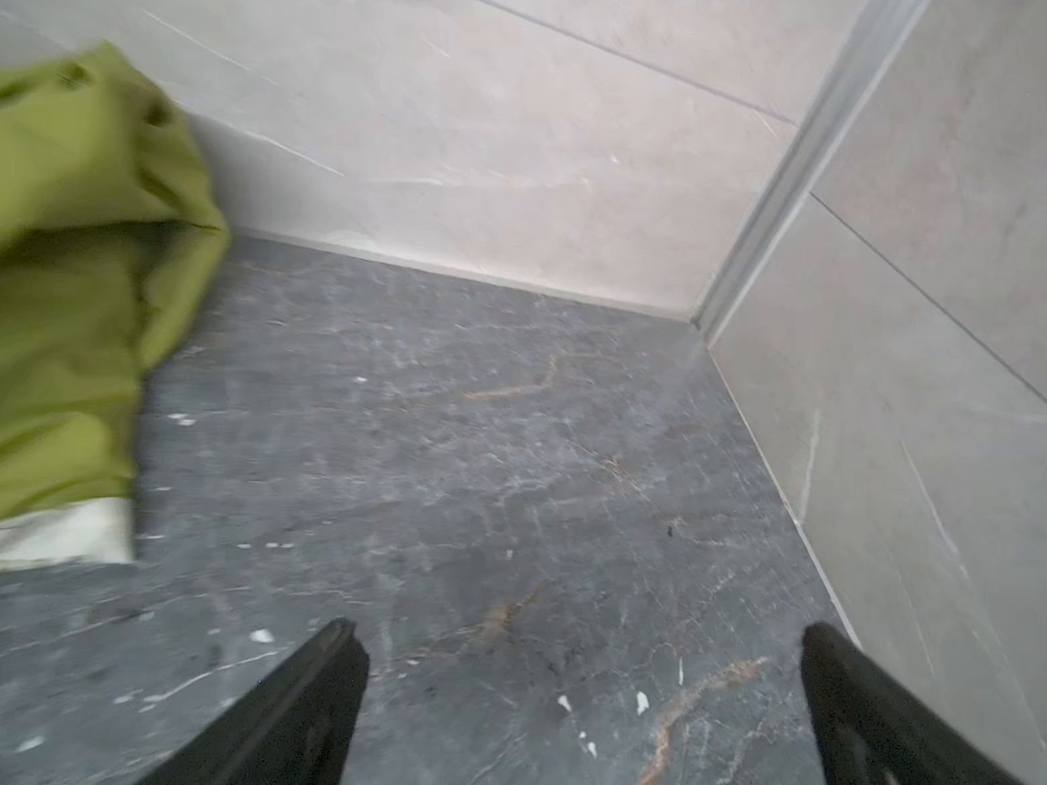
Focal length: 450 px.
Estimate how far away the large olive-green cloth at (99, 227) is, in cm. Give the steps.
Actual size ~ 24.4 cm
Opposite edges: (99, 45), (99, 497)
Size in pixels = 497 - 45 = 452 px
Distance from the camera = focal length * actual size / size in pixels = 450 * 24.4 / 452 = 24.3 cm
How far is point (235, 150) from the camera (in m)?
0.41
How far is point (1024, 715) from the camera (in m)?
0.29
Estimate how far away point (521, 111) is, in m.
0.43
